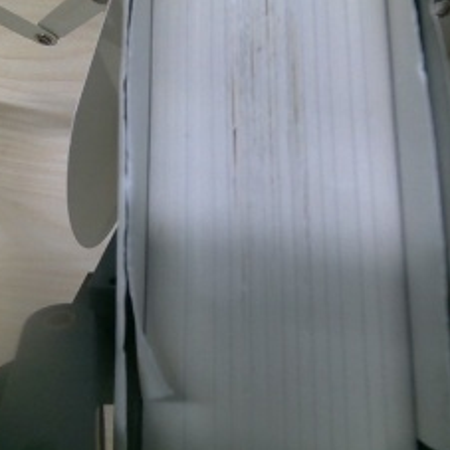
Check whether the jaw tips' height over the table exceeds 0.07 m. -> Yes.
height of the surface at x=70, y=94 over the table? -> 0.000 m.
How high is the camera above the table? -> 0.263 m.
